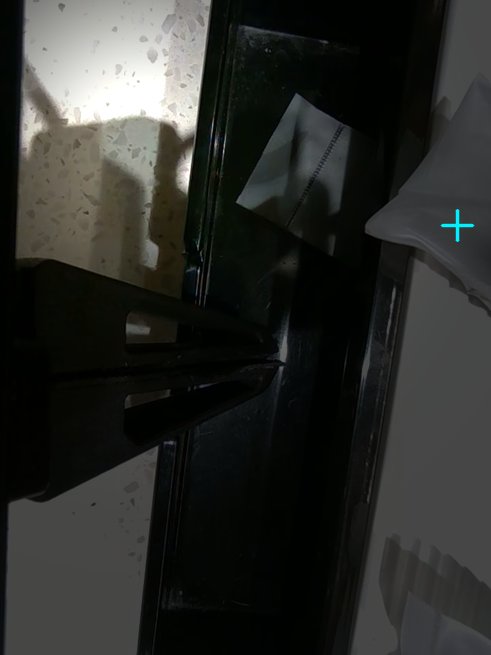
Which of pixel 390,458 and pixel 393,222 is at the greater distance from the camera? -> pixel 390,458
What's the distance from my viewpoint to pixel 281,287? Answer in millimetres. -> ~150 mm
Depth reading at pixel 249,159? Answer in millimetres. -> ~146 mm
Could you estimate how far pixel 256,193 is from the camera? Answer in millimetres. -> ~147 mm
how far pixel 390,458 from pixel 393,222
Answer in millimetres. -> ~52 mm
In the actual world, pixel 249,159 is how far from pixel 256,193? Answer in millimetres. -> ~11 mm
